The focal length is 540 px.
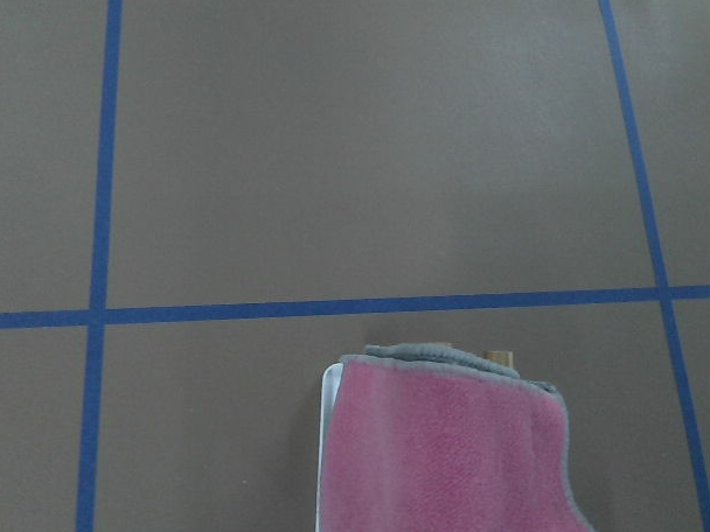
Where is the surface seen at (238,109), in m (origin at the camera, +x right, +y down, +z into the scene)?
(-0.084, -0.114, 0.395)

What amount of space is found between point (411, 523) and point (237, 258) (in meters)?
0.208

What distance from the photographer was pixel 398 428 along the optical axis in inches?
9.48

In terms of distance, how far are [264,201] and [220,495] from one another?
19.3 cm

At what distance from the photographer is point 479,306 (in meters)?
0.385

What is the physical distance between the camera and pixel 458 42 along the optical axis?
43.8 cm

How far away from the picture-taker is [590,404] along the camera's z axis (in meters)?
0.379

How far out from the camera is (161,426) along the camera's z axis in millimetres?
334

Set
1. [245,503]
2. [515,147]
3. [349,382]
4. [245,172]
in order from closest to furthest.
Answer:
[349,382] → [245,503] → [245,172] → [515,147]

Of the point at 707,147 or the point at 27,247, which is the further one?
the point at 707,147

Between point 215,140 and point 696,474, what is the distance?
41.1 centimetres

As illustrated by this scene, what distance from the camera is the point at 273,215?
1.243 feet

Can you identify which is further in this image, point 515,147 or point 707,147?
point 707,147

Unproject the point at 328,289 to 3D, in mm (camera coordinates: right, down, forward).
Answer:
(-18, 16, 371)

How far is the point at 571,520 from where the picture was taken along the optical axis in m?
0.261

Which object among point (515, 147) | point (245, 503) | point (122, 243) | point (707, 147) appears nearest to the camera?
point (245, 503)

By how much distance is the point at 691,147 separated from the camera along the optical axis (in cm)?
44.6

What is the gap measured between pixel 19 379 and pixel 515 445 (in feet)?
0.951

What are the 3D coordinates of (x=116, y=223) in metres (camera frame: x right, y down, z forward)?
(-0.159, -0.028, 0.361)

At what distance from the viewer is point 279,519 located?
13.04 inches

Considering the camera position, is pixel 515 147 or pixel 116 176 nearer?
pixel 116 176

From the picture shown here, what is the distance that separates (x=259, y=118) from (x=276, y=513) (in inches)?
10.56

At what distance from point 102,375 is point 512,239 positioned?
29.4 cm
